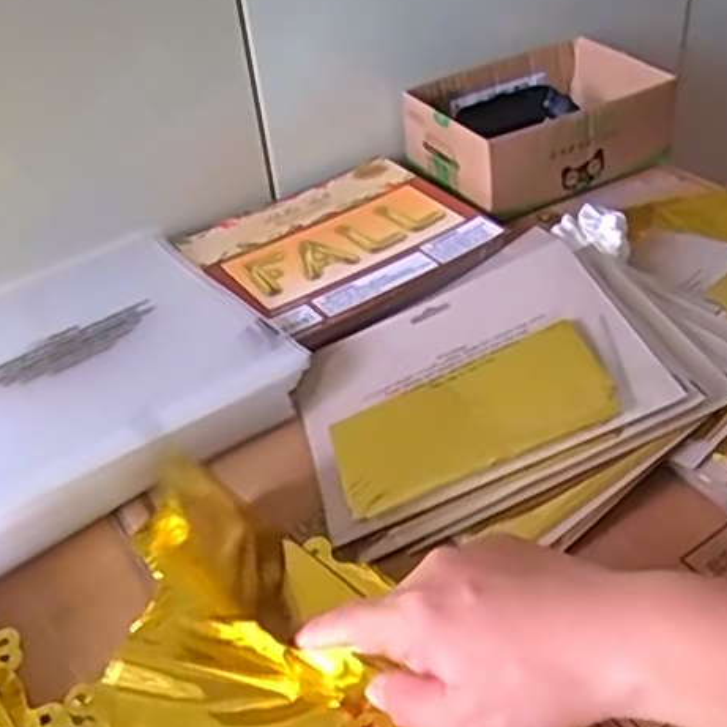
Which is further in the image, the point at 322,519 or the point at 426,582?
the point at 322,519

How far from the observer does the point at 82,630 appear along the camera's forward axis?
466 millimetres

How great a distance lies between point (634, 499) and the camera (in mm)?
479

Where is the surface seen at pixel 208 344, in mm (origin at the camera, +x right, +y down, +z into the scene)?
(-99, -12, 592)

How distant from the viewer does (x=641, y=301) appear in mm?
556

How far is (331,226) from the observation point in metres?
0.705

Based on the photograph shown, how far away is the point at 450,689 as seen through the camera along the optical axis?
1.112 feet

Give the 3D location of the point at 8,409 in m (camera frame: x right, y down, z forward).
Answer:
(-0.215, 0.028, 0.564)

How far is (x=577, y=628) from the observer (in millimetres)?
324

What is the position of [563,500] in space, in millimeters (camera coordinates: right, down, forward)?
(102, 70, 470)

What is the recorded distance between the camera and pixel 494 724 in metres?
0.332

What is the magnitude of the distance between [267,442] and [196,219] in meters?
0.270

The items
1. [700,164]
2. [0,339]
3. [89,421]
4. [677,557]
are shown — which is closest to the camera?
[677,557]

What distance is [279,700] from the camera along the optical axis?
418mm

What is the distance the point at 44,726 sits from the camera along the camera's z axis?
421 mm

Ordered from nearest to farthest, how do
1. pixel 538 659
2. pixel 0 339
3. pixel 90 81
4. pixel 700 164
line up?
1. pixel 538 659
2. pixel 0 339
3. pixel 90 81
4. pixel 700 164

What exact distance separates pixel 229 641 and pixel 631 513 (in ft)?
0.696

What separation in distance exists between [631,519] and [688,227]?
0.950 ft

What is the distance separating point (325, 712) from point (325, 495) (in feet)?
0.404

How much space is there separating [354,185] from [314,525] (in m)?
0.344

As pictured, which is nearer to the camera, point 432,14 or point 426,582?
point 426,582

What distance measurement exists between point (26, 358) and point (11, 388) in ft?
0.095

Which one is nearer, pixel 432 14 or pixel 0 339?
pixel 0 339
